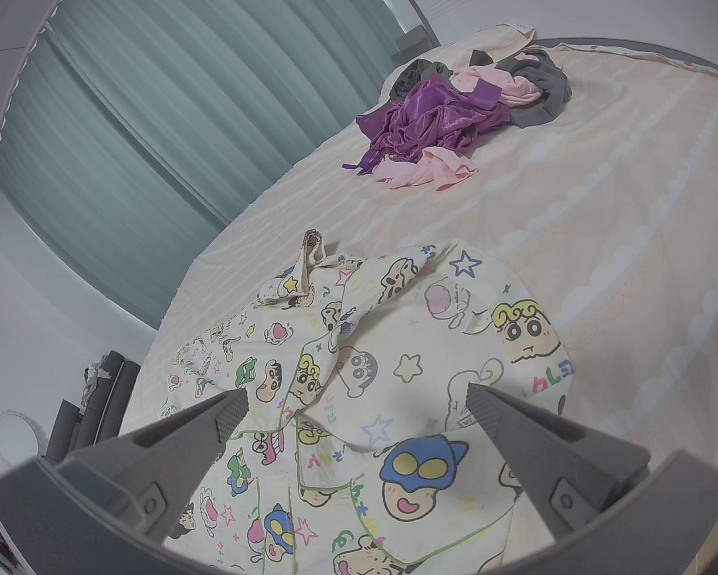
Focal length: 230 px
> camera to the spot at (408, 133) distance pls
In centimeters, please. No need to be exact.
33
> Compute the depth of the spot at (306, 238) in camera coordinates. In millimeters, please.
308
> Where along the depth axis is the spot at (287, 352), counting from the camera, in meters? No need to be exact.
0.25
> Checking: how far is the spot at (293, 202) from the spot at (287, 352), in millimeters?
522
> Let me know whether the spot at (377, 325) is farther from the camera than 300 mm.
No.
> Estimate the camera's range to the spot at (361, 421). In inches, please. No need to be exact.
7
